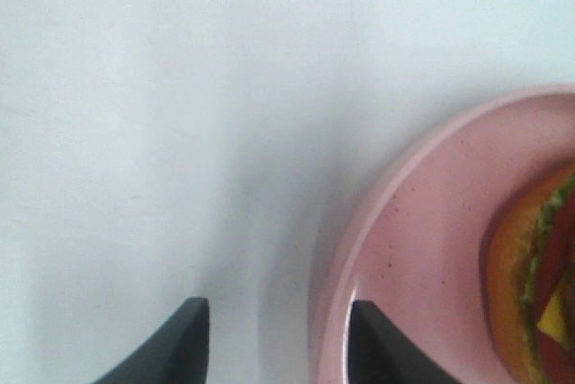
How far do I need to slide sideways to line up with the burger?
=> Probably 9cm to the right.
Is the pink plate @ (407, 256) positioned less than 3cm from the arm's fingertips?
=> No.
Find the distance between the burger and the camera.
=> Estimated at 17cm.
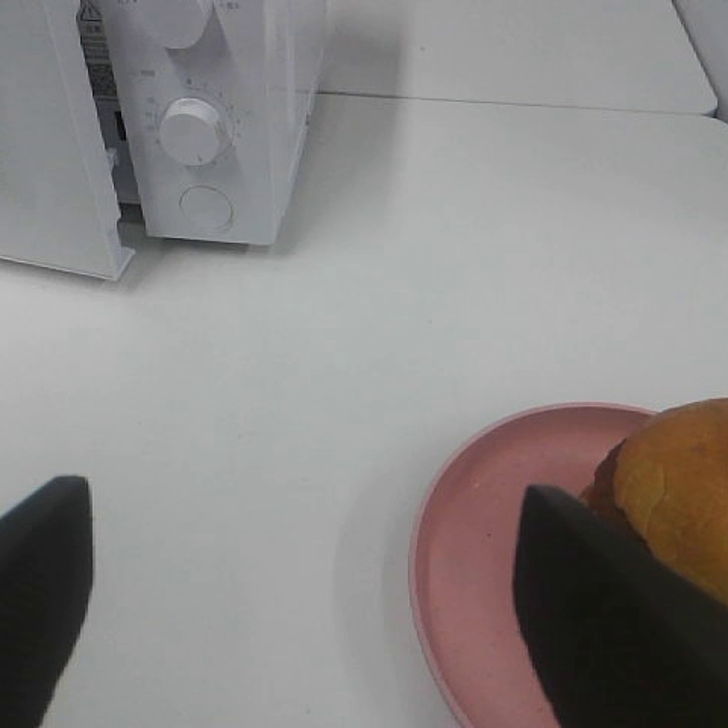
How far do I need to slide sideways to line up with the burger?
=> Probably 13cm to the right.
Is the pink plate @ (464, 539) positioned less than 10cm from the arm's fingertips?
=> No.
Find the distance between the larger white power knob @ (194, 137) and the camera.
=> Estimated at 45cm.
